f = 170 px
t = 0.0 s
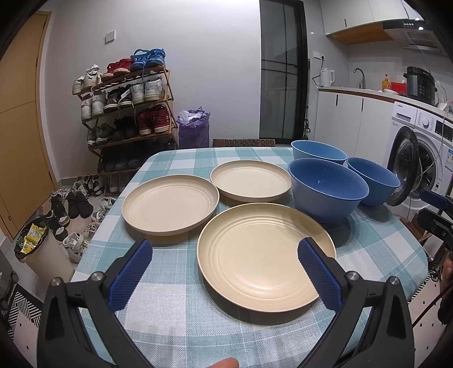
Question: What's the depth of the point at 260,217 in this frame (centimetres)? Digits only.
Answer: 29.5

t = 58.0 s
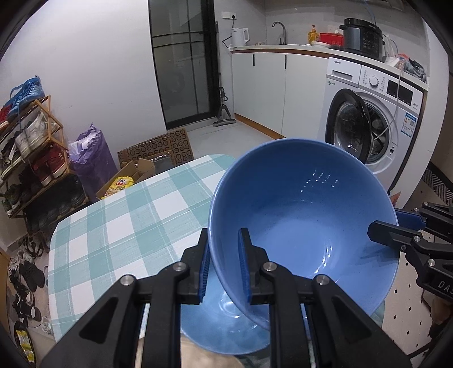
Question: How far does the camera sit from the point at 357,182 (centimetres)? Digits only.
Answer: 14.1

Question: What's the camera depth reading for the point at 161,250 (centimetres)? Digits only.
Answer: 33.1

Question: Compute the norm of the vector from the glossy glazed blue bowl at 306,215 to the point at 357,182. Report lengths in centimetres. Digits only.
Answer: 7.1

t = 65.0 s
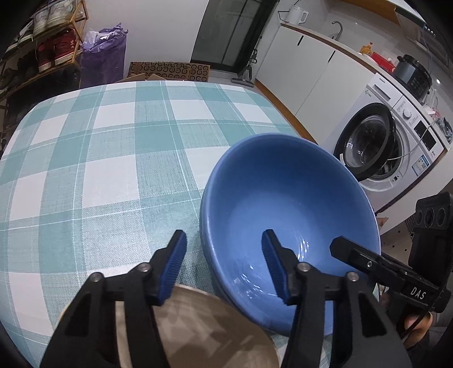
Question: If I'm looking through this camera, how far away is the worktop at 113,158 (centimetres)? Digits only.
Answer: 20.1

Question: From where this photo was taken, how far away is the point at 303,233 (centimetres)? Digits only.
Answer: 17.7

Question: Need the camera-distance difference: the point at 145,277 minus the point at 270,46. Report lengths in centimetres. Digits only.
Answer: -128.9

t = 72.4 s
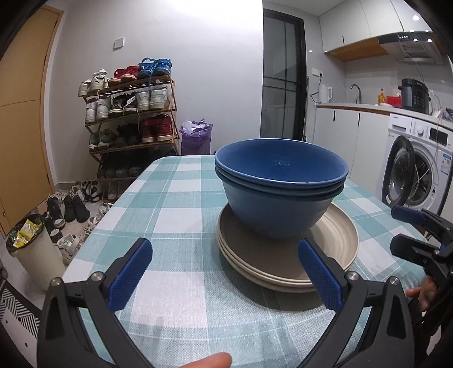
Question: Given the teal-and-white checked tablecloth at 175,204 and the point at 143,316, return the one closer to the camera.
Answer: point at 143,316

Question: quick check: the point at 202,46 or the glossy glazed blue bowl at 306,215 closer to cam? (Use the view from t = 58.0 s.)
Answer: glossy glazed blue bowl at 306,215

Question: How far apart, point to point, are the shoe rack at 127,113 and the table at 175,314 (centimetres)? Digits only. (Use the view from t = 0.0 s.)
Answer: 125.9

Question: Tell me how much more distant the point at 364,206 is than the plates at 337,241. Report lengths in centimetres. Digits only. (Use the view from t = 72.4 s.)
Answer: 13.1

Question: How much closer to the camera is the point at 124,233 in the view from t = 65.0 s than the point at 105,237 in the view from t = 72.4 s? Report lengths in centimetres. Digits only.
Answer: 5.9

